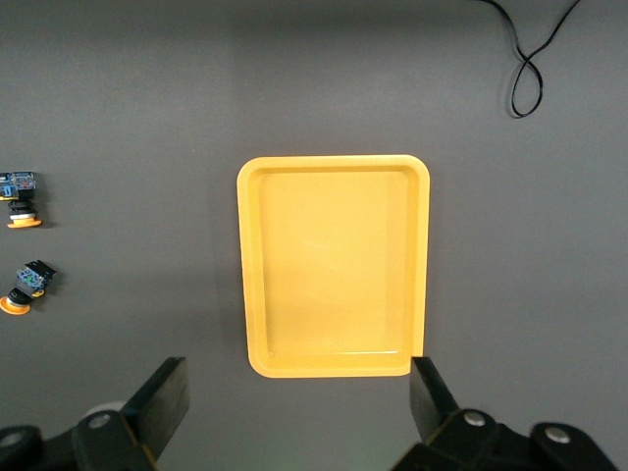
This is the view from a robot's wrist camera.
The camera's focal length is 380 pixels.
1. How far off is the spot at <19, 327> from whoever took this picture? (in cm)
about 60.2 centimetres
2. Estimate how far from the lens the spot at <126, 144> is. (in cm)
about 54.0 centimetres
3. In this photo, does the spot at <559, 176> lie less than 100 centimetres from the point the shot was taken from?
yes
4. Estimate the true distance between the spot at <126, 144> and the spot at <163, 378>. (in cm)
about 49.9 centimetres
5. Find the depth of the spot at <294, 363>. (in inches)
about 23.3 inches
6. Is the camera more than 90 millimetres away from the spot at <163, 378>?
yes
